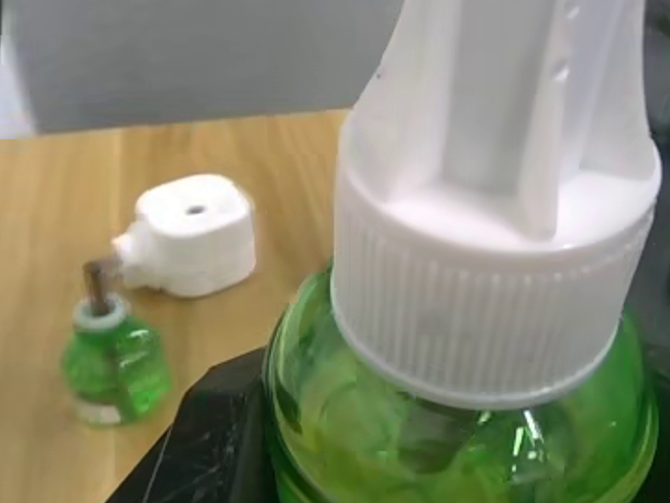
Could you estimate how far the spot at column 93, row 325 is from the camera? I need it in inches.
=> Looking through the camera, the spot at column 93, row 325 is about 11.6 inches away.
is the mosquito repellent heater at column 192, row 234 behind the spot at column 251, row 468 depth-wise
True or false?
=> true
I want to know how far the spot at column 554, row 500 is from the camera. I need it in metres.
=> The depth of the spot at column 554, row 500 is 0.064 metres.
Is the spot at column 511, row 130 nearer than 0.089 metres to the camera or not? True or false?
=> true
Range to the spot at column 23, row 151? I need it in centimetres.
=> From where the picture was taken, the spot at column 23, row 151 is about 51.4 centimetres away.
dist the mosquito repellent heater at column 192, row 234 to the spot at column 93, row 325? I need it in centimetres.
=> distance from the mosquito repellent heater at column 192, row 234 to the spot at column 93, row 325 is roughly 8.0 centimetres
